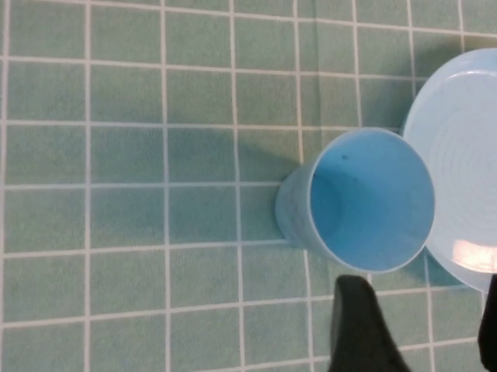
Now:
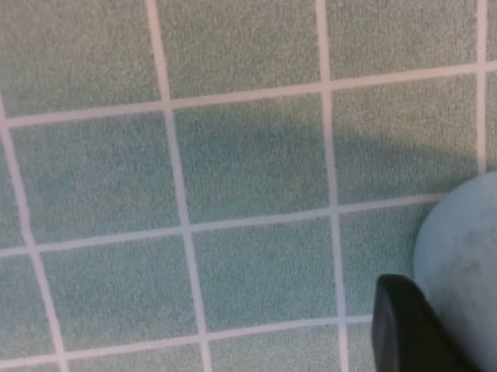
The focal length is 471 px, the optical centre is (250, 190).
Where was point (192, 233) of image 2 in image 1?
[169, 187]
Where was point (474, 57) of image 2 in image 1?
[297, 123]
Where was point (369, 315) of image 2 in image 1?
[253, 242]
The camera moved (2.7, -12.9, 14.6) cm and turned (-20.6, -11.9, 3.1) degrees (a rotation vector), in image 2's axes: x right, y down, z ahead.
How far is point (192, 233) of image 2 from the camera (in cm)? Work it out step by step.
Match in image 1: (169, 187)
Lens distortion: small
Corrected for the turn = (169, 187) rotated by (20.6, 11.9, -3.1) degrees = (262, 12)
Shift in y = 12 - 233 = -221 px
Pixels from centre = 12 - 190 = -178 px
Depth = (focal length * move down - pixels from centre * move ahead) / shift = (471 * (-12.9) - (-178) * 14.6) / (-221) = (-6075.9 - (-2598.8)) / (-221) = -3477.1 / (-221) = 15.7 cm
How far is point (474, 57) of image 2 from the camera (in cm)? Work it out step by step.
Match in image 1: (297, 123)
Lens distortion: small
Corrected for the turn = (297, 123) rotated by (20.6, 11.9, -3.1) degrees = (404, -83)
Shift in y = -83 - 57 = -140 px
Pixels from centre = -83 - 190 = -273 px
Depth = (focal length * move down - pixels from centre * move ahead) / shift = (471 * (-12.9) - (-273) * 14.6) / (-140) = (-6075.9 - (-3985.8)) / (-140) = -2090.1 / (-140) = 14.9 cm
